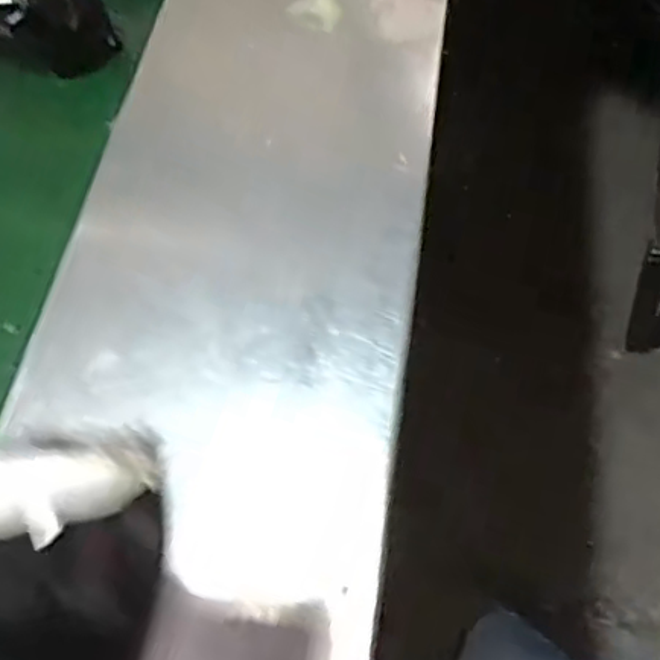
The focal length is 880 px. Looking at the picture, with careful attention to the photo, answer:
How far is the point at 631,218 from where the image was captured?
4.107ft

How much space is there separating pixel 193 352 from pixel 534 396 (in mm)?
796

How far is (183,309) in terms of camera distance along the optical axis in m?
0.54

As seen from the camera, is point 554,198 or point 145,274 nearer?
point 145,274

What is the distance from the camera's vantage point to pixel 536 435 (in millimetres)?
1221

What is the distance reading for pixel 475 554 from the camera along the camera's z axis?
44.80 inches

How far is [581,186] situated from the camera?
49.31 inches

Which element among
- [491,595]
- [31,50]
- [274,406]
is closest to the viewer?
[274,406]

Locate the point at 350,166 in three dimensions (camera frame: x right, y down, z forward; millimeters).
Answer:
(13, -107, 570)

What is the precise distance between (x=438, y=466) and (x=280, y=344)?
27.74 inches

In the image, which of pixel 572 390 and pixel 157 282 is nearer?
pixel 157 282

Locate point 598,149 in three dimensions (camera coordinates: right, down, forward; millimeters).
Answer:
(394, -264, 1238)

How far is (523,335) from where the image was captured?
1260 millimetres

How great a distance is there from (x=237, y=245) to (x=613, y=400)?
0.84 metres

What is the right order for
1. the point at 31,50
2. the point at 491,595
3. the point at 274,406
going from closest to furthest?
the point at 274,406
the point at 31,50
the point at 491,595

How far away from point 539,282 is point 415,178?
0.75 metres

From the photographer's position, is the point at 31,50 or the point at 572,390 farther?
the point at 572,390

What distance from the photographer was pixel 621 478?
3.948 feet

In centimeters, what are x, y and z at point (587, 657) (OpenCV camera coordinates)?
(31.5, 39.5, 109.2)

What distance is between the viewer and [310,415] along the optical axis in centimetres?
50.3

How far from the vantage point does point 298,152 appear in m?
0.58

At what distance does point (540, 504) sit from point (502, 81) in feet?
1.96

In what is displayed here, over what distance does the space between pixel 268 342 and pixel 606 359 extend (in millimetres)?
838
